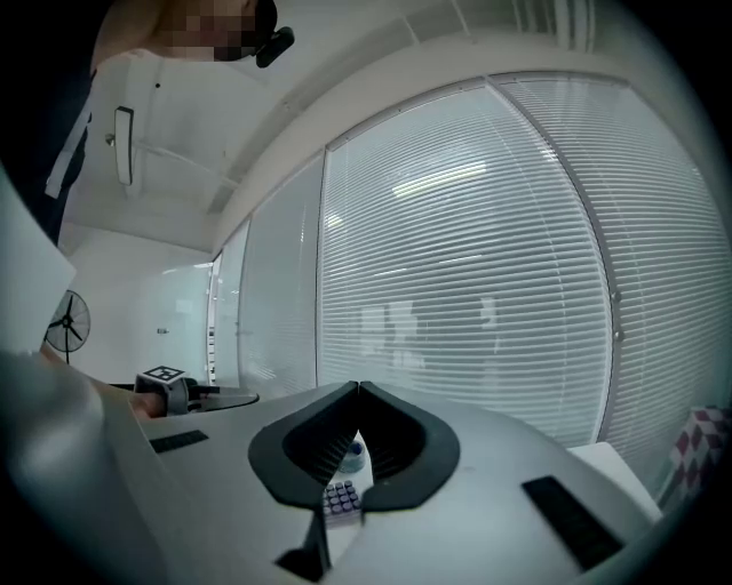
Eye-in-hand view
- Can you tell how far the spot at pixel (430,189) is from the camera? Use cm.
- 55.6 centimetres
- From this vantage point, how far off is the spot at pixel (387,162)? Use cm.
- 67.5 centimetres
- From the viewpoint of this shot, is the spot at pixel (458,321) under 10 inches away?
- nope
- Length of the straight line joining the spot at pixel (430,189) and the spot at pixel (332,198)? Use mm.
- 510 millimetres
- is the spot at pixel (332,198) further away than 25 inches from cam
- yep
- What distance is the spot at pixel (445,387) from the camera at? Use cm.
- 45.2 centimetres
